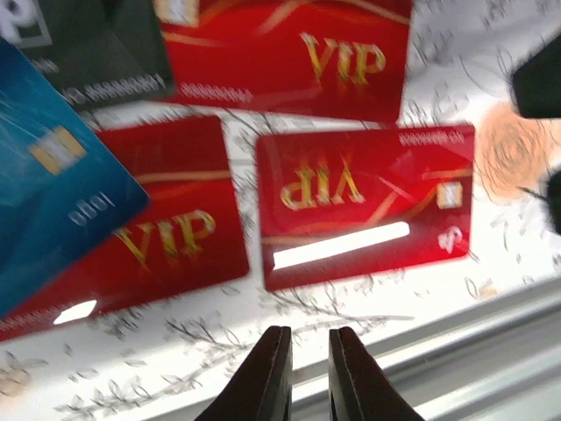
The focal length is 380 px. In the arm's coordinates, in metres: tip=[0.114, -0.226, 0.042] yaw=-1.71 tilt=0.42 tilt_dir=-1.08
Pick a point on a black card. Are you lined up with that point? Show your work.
Black card: pixel (90, 41)
Going straight down, the gripper lands at: (274, 289)
Gap right in the picture ≈ -0.047 m
Gap up in the picture ≈ 0.077 m
Picture right, in the arm's axes = (cos(yaw), sin(yaw)) = (cos(-1.71), sin(-1.71)) = (-0.139, -0.990)
Picture up, in the arm's axes = (-sin(yaw), cos(yaw)) = (0.990, -0.139)
Move = gap right × picture right + gap up × picture up = -0.047 × (-0.139, -0.990) + 0.077 × (0.990, -0.139) = (0.083, 0.036) m
Target = tip + move = (0.114, -0.226) + (0.083, 0.036) = (0.197, -0.190) m
Length of the move = √(0.083² + 0.036²) = 0.090 m
Lined up (within 0.02 m)? 0.090 ≥ 0.02, so no
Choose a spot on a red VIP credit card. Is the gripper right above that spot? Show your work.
Red VIP credit card: pixel (366, 190)
Going straight down, the gripper lands at: (274, 289)
Gap right in the picture ≈ 0.035 m
Gap up in the picture ≈ 0.032 m
Picture right, in the arm's axes = (cos(yaw), sin(yaw)) = (cos(-1.71), sin(-1.71)) = (-0.139, -0.990)
Picture up, in the arm's axes = (-sin(yaw), cos(yaw)) = (0.990, -0.139)
Move = gap right × picture right + gap up × picture up = 0.035 × (-0.139, -0.990) + 0.032 × (0.990, -0.139) = (0.027, -0.039) m
Target = tip + move = (0.114, -0.226) + (0.027, -0.039) = (0.141, -0.265) m
Length of the move = √(0.027² + (-0.039)²) = 0.047 m
Lined up (within 0.02 m)? 0.047 ≥ 0.02, so no
